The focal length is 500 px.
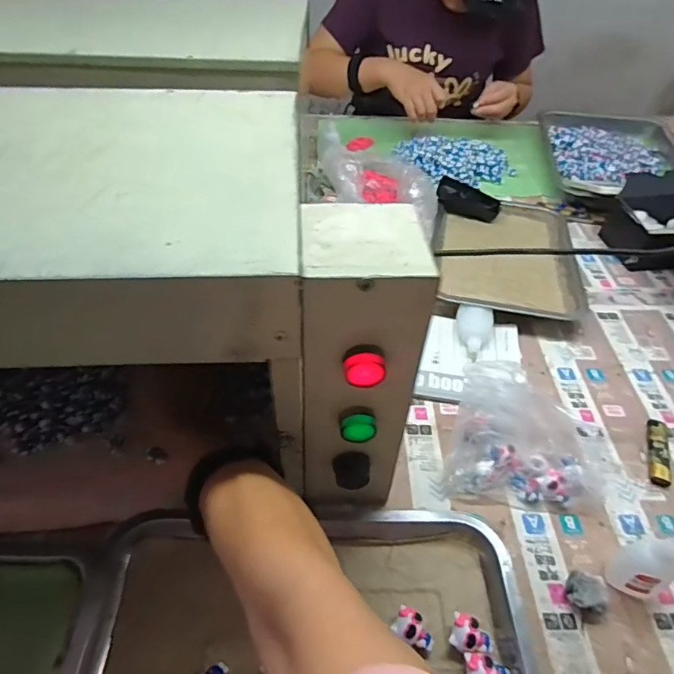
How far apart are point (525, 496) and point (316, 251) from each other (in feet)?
1.125

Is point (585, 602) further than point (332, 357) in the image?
Yes

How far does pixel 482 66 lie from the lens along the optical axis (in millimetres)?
1073

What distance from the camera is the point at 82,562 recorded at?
41.6cm

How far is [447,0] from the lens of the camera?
94.4cm

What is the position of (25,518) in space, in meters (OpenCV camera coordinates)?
(-0.284, 0.165, 0.454)

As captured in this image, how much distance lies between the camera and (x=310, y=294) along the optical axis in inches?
11.35

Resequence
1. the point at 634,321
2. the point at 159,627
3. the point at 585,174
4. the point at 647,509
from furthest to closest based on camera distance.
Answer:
the point at 585,174, the point at 634,321, the point at 647,509, the point at 159,627

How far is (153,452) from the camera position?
490 mm

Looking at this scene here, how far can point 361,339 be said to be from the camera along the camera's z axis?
1.053 feet

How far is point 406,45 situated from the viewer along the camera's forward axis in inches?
40.50

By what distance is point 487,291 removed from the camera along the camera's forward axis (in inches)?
27.19

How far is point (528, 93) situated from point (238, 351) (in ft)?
3.597

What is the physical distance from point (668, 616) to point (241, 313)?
1.449ft

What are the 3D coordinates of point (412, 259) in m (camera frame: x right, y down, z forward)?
(0.045, -0.046, 0.295)

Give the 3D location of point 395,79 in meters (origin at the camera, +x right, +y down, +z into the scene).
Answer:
(0.112, -0.491, 0.948)

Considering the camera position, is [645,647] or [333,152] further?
[333,152]

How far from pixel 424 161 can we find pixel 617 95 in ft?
5.802

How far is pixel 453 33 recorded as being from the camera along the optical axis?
1.021 meters

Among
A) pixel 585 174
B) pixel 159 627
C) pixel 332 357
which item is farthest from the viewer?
pixel 585 174

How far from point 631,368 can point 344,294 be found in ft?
1.614

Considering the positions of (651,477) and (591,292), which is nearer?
(651,477)

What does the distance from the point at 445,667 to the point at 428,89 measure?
3.005 feet
